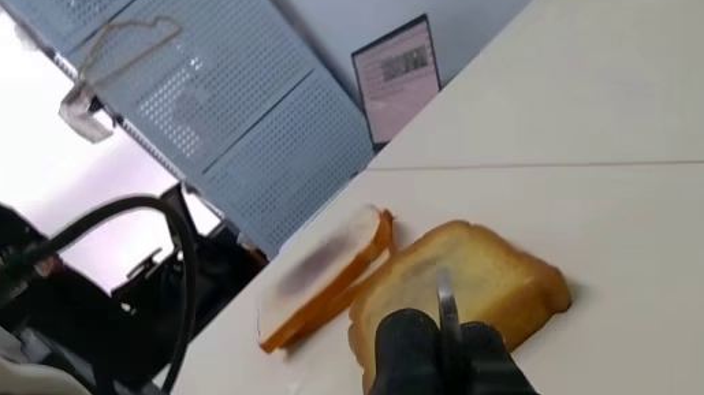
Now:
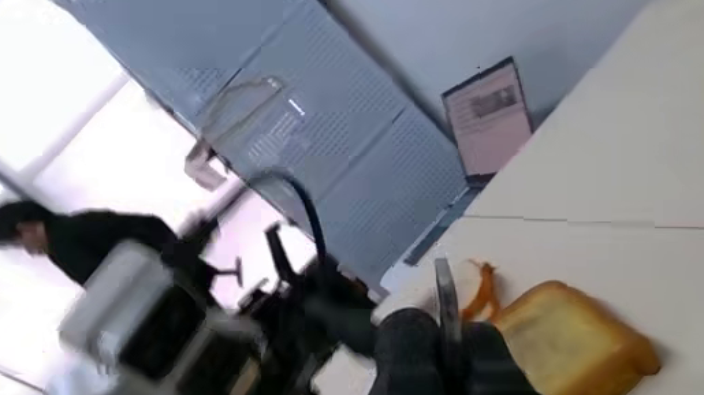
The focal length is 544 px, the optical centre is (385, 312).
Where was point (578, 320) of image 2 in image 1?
[483, 256]
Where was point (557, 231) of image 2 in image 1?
[463, 177]
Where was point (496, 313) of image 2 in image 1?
[394, 256]
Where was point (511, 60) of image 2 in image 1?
[425, 18]
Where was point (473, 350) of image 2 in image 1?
on the gripper
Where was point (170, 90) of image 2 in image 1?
[41, 19]
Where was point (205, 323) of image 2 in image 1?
moved
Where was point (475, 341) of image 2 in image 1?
on the gripper
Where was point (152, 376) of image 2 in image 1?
out of view
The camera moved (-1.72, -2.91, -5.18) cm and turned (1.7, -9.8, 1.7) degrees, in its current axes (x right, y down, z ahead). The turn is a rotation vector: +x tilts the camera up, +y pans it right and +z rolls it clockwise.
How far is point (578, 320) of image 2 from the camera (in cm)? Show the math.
Match in image 1: (483, 256)
Lens distortion: small
Without the rotation = (483, 256) rotated by (-1.7, 9.8, -1.7) degrees = (581, 266)
Parallax in y = 266 - 320 = -54 px
Pixels from centre = 266 - 312 = -46 px
Depth = (focal length * move down - pixels from centre * move ahead) / parallax = (544 * (-2.91) - (-46) * (-5.18)) / (-54) = (-1583.04 - 238.28) / (-54) = -1821.32 / (-54) = 33.7 cm
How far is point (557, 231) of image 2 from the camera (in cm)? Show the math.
Match in image 1: (463, 177)
Lens distortion: small
Without the rotation = (463, 177) rotated by (-1.7, 9.8, -1.7) degrees = (556, 185)
Parallax in y = 185 - 231 = -46 px
Pixels from centre = 185 - 312 = -127 px
Depth = (focal length * move down - pixels from centre * move ahead) / parallax = (544 * (-2.91) - (-127) * (-5.18)) / (-46) = (-1583.04 - 657.86) / (-46) = -2240.9 / (-46) = 48.7 cm
